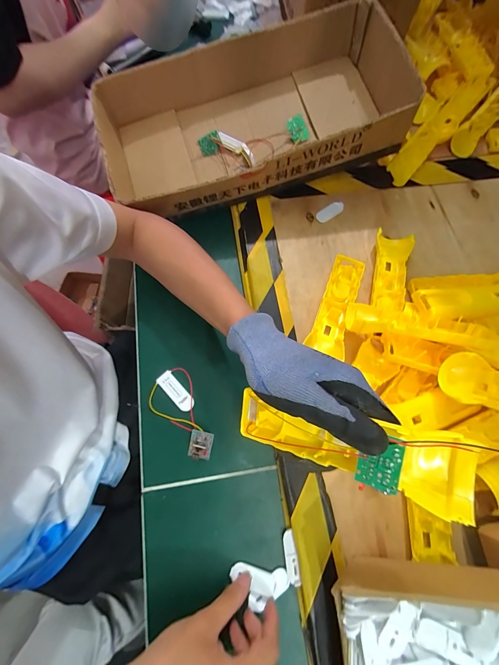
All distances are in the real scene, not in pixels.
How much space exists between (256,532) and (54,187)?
0.411 meters

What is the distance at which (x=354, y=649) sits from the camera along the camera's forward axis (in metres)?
0.248

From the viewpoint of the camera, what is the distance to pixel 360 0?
40.6 centimetres

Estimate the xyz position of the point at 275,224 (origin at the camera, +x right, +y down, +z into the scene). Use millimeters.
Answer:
(40, -164, 434)

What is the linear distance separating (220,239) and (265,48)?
10.67 inches

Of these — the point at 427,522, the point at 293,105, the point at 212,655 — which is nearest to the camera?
the point at 212,655

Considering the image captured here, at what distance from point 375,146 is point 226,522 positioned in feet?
1.714

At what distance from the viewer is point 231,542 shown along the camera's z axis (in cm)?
31.7

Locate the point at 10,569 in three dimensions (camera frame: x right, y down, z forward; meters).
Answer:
(-0.284, 0.281, 0.339)

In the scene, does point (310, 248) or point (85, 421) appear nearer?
point (85, 421)

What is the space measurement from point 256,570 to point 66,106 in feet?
2.993

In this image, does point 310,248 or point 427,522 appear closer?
point 427,522

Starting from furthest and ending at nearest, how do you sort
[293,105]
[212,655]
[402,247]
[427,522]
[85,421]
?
[293,105]
[402,247]
[85,421]
[427,522]
[212,655]

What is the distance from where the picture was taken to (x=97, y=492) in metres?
0.401

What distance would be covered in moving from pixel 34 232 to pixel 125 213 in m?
0.108

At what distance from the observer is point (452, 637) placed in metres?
0.237

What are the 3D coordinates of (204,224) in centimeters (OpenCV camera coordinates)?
(-6.9, -16.4, 43.5)

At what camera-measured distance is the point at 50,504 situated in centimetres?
34.9

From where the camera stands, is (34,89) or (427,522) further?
(34,89)

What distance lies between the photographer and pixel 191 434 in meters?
0.341

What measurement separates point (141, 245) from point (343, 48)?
46.0cm

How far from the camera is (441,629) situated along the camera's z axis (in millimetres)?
240

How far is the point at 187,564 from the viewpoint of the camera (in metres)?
0.312
